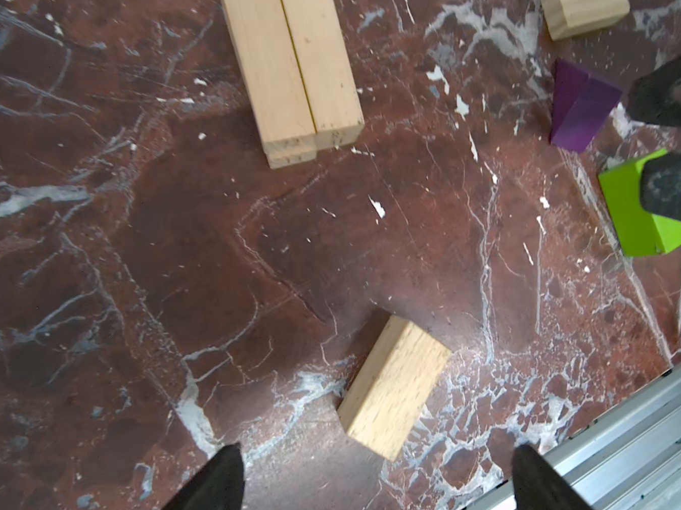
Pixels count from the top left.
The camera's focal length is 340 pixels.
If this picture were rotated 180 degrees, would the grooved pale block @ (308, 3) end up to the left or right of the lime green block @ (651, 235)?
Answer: Right.
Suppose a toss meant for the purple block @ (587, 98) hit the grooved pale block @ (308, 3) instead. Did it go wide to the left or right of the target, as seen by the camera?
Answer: Left.
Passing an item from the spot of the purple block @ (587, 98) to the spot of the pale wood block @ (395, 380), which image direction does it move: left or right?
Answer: Left.
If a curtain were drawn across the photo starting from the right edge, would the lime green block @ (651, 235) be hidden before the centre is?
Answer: Yes.
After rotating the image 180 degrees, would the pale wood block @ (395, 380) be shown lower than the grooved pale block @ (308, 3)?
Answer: No.
